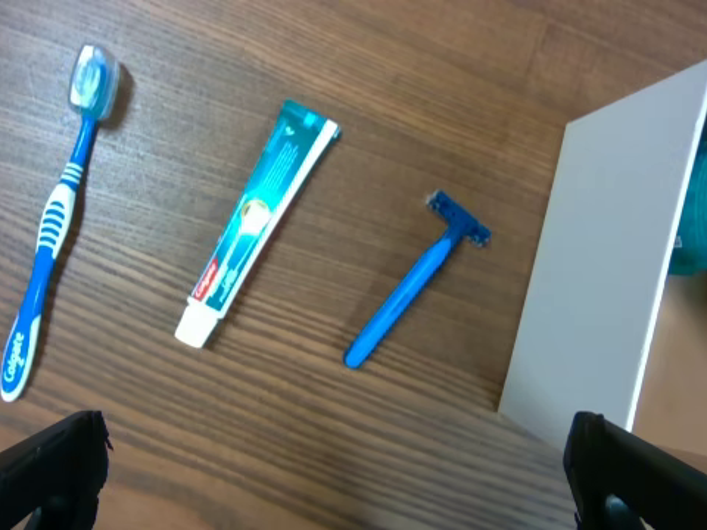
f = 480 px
How much left-right adjustment before the fingers are lined up with the toothbrush located at (95,78)? [inches]

That's 4.8 inches left.

In which direction and by how much should the end effector translate sideways to align with the toothpaste tube located at (304,133)? [inches]

For the toothpaste tube located at (304,133): 0.8 inches left.

tcp to the toothpaste tube located at (304,133) along the approach axis, how far
[inches]

Approx. 7.8 inches.

Is the toothbrush located at (95,78) beyond where the jaws end up after a 5 inches advance along their pointing direction?

yes

Find the gripper-frame vertical offset from the pointing axis to the toothbrush located at (95,78). [inches]

That's 2.1 inches up, gripper frame.

